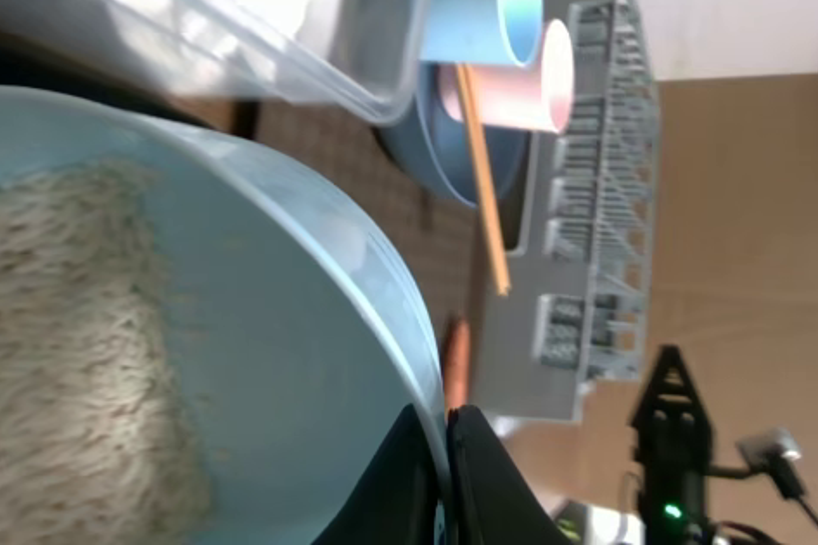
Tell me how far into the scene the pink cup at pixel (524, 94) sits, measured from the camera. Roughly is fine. 0.37 m
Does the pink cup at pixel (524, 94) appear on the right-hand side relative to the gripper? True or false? True
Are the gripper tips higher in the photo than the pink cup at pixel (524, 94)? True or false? False
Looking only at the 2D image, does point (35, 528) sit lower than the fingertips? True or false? True
